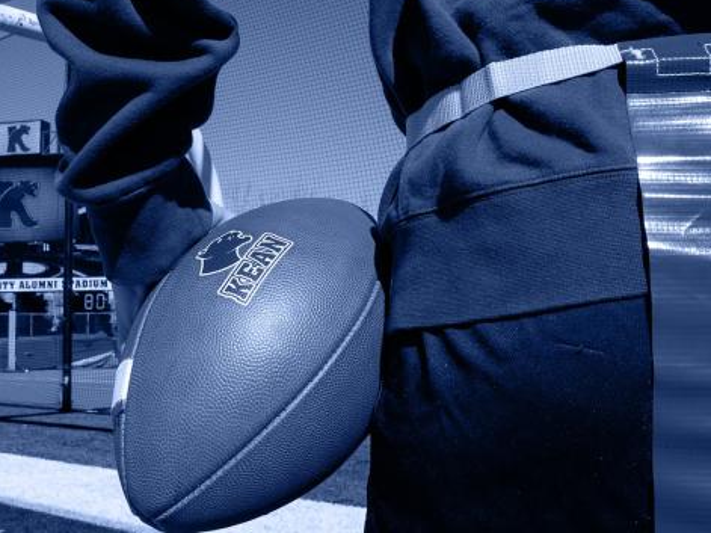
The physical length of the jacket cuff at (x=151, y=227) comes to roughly 10 cm.
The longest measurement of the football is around 28 cm.
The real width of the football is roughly 19 cm.
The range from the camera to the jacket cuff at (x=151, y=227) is 106 cm.
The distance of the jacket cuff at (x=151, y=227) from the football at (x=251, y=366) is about 13 cm.
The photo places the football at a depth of 105 cm.
